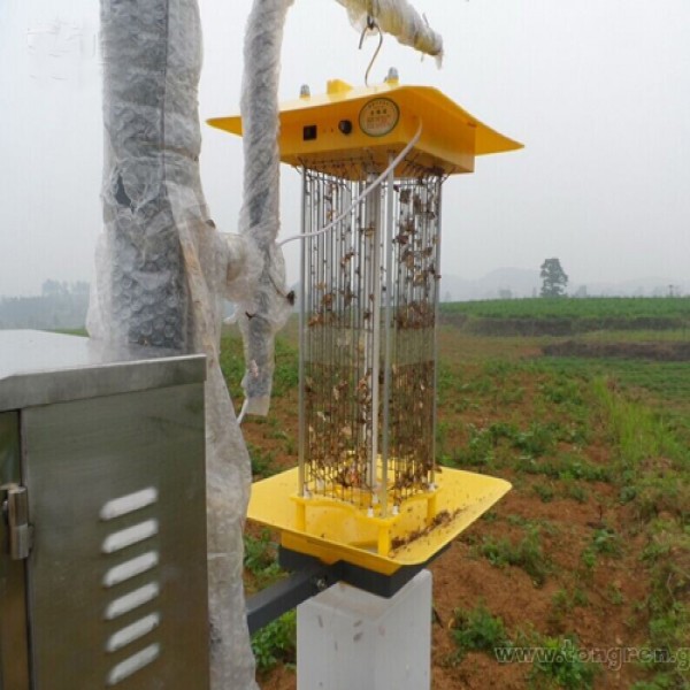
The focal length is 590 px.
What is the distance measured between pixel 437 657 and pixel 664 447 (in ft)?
14.4

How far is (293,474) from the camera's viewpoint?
2.45 meters

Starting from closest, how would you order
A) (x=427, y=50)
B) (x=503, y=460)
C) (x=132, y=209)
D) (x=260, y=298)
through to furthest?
(x=132, y=209) < (x=260, y=298) < (x=427, y=50) < (x=503, y=460)

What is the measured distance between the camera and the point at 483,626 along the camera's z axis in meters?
3.25

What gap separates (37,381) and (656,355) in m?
17.3

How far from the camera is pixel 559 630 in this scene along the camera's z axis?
11.2 ft

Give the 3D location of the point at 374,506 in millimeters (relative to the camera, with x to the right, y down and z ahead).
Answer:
(98, 539, 1969)

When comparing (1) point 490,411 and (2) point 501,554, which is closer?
(2) point 501,554

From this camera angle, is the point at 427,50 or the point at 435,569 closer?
the point at 427,50

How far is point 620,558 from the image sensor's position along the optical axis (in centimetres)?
423

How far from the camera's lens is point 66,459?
82 cm

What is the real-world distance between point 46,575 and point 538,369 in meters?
11.1

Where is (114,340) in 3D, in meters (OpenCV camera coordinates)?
(-0.47, -0.01, 1.20)

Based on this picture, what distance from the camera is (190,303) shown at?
1.21 m

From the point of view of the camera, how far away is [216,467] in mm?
1234

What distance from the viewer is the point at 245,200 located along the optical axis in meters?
1.49

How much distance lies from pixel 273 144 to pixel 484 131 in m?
0.98

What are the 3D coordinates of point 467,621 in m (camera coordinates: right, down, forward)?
(0.70, 1.57, 3.35)

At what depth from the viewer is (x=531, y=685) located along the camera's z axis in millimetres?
2938

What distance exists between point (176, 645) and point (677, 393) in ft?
37.1

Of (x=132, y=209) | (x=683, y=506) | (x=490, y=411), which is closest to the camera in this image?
(x=132, y=209)

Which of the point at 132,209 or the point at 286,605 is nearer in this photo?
the point at 132,209

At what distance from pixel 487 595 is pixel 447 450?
2721 millimetres
